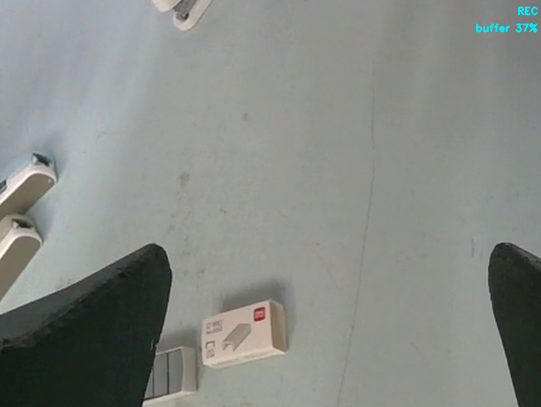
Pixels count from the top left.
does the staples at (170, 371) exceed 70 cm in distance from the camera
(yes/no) no
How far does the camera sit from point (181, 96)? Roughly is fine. 48 cm
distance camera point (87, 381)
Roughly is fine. 11 cm
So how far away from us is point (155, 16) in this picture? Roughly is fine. 55 cm
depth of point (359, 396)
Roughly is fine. 30 cm
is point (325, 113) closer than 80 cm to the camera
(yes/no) yes
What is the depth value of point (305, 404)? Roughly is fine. 32 cm
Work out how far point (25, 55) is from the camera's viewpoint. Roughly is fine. 68 cm
